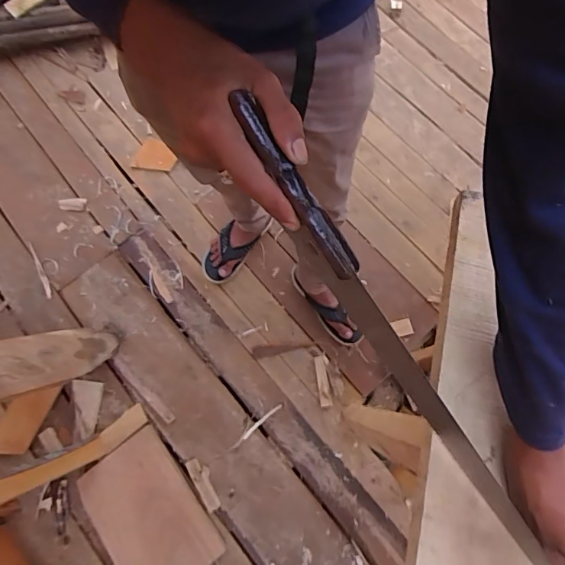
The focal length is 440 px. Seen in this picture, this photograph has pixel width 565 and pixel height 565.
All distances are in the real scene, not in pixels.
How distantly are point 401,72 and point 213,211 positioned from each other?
0.785m

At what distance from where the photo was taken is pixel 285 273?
1228 mm

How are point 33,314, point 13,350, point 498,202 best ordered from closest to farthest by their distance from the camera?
1. point 498,202
2. point 13,350
3. point 33,314

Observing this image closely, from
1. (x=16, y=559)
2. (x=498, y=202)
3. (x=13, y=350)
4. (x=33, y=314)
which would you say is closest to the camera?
(x=498, y=202)

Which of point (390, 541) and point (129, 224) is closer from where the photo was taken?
point (390, 541)

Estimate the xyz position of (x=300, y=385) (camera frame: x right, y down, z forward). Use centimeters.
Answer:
(4.9, 25.7, 115.1)

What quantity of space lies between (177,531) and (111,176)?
947 mm

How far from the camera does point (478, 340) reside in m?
0.409

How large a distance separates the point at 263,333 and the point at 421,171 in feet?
2.239

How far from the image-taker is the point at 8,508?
3.466ft

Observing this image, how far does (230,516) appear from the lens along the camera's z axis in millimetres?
1091

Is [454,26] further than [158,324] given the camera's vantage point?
Yes

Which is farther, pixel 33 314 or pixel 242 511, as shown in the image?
pixel 33 314

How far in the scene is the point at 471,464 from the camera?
0.362 m

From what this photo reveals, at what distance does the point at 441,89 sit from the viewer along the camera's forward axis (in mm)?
1381

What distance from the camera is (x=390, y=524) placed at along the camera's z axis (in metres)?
1.068

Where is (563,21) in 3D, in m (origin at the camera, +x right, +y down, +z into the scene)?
(0.118, -0.109, 0.169)

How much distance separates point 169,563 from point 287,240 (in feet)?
2.612

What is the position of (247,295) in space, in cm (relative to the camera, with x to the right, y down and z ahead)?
(-9.1, 3.1, 121.7)

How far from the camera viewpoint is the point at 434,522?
0.373 meters

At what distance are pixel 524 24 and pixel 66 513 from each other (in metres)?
1.266

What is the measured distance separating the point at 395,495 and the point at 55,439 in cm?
82.0

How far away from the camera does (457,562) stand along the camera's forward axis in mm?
365
